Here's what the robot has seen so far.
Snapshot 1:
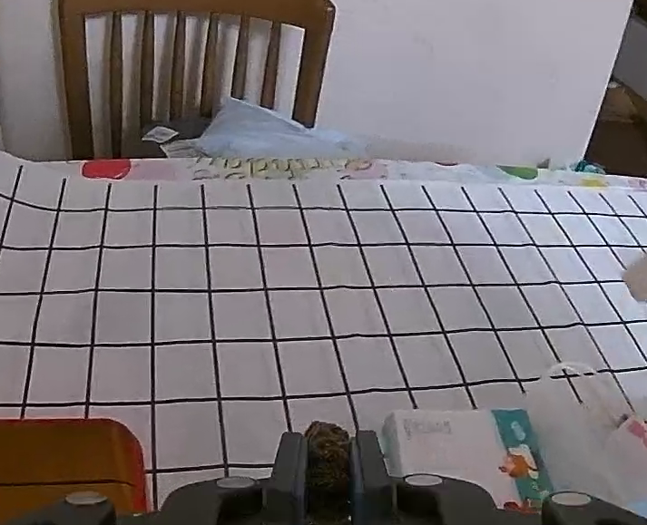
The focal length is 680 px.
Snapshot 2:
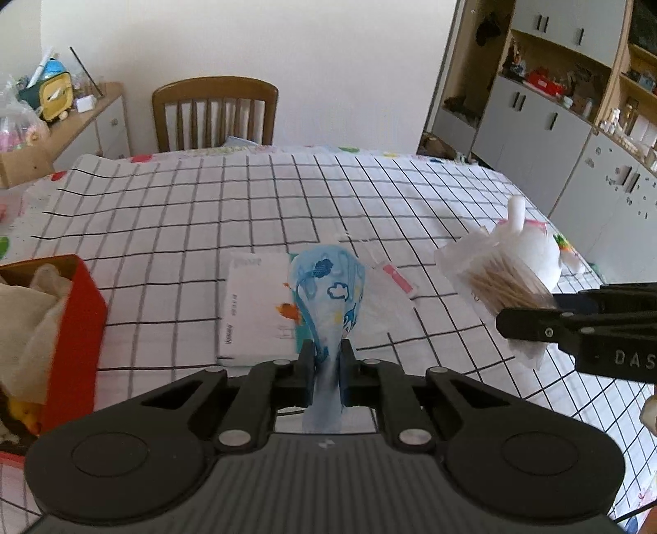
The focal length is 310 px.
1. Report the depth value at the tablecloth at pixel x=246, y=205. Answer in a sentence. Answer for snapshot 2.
The distance from the camera to the tablecloth at pixel x=246, y=205 is 39.1 centimeters.
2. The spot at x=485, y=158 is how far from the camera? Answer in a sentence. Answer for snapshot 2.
The spot at x=485, y=158 appears at a camera distance of 228.4 centimeters.
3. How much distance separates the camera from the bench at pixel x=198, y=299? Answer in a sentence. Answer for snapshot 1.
Along the camera's viewing axis, the bench at pixel x=198, y=299 is 45.7 centimeters out.
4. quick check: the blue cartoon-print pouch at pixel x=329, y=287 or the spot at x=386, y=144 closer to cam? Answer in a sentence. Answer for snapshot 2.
For the blue cartoon-print pouch at pixel x=329, y=287 versus the spot at x=386, y=144, closer to the camera is the blue cartoon-print pouch at pixel x=329, y=287.
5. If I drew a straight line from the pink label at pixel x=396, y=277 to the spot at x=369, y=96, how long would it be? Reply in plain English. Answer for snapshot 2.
Straight-line distance, the pink label at pixel x=396, y=277 to the spot at x=369, y=96: 111.1 centimeters.
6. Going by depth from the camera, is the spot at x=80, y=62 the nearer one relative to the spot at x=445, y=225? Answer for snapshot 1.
no
